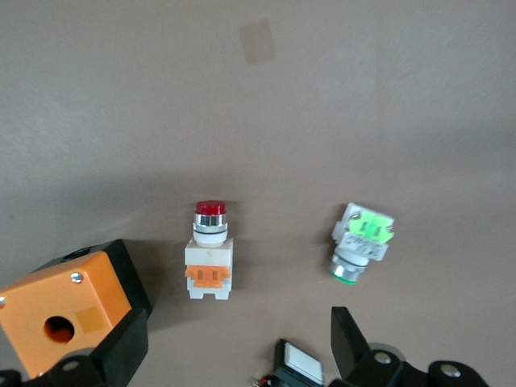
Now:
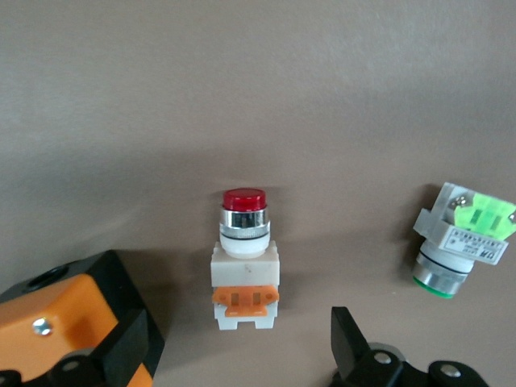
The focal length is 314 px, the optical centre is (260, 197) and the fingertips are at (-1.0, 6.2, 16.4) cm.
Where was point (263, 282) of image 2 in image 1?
[219, 264]
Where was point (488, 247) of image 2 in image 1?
[373, 248]
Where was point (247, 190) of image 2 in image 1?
[213, 201]
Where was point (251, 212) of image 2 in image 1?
[213, 215]
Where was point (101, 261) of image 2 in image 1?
[113, 245]
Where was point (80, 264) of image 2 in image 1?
[98, 246]
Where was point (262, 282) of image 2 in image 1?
[219, 264]
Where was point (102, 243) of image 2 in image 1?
[114, 233]
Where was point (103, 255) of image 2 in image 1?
[114, 242]
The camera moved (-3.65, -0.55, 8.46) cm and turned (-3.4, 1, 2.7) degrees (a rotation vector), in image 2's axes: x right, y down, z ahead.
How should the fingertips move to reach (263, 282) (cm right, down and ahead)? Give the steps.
Match in image 1: (219, 264)
Lens distortion: small
Corrected for the turn = (219, 264) rotated by (3.4, -1, -2.7) degrees = (217, 247)
Shift in x = 217 − 263 = -46 px
Pixels from centre = 217 − 260 = -43 px
Depth = (focal length × move right − pixels from centre × move ahead) ÷ shift = (314 × (-3.65) − (-43) × 8.46) ÷ (-46) = (-1146.1 − (-363.78)) ÷ (-46) = -782.32 ÷ (-46) = 17.0 cm
Right of the camera = (x − centre x) × depth ÷ focal length = (263 − 260) × 17.0 ÷ 314 = 0.2 cm
Down from the camera = (y − centre y) × depth ÷ focal length = (282 − 197) × 17.0 ÷ 314 = 4.6 cm
Offset = (right, down, depth) − fingertips = (0.2, 4.6, 17.0) − (-1.0, 6.2, 16.4) = (1.2, -1.6, 0.6) cm
If I closed now, would that point be between the fingertips? maybe
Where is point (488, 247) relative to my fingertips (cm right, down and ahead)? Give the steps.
Match in image 1: (373, 248)
Lens distortion: small
Corrected for the turn = (373, 248) rotated by (3.4, -1, -2.7) degrees = (368, 224)
Shift in x = 368 − 488 = -120 px
Pixels from centre = 368 − 260 = 108 px
Depth = (focal length × move right − pixels from centre × move ahead) ÷ shift = (314 × (-3.65) − 108 × 8.46) ÷ (-120) = (-1146.1 − 913.68) ÷ (-120) = -2059.78 ÷ (-120) = 17.2 cm
Right of the camera = (x − centre x) × depth ÷ focal length = (488 − 260) × 17.2 ÷ 314 = 12.5 cm
Down from the camera = (y − centre y) × depth ÷ focal length = (247 − 197) × 17.2 ÷ 314 = 2.7 cm
Offset = (right, down, depth) − fingertips = (12.5, 2.7, 17.2) − (-1.0, 6.2, 16.4) = (13.5, -3.5, 0.8) cm
If I closed now, would that point be between the fingertips? no
